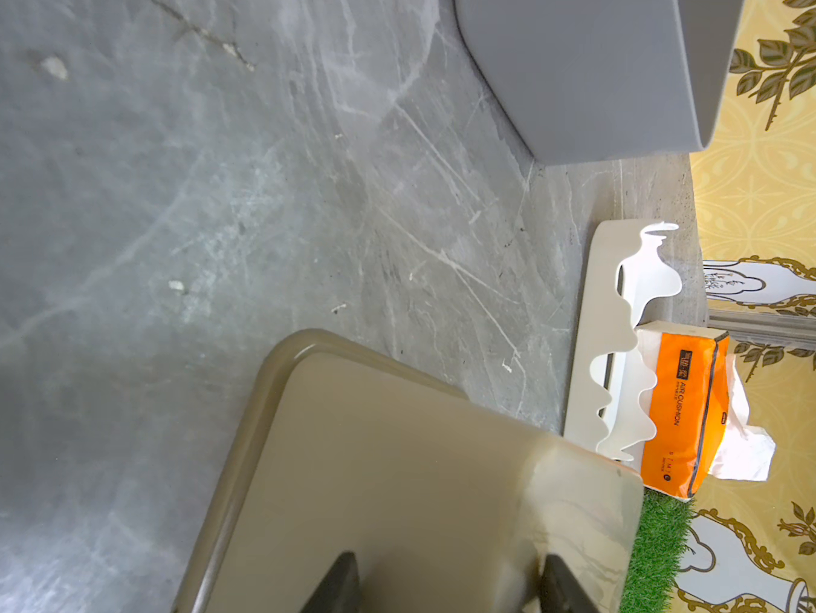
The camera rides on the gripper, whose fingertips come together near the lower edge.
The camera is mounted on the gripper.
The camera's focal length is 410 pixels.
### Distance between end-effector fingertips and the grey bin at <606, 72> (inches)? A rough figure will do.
7 in in a straight line.

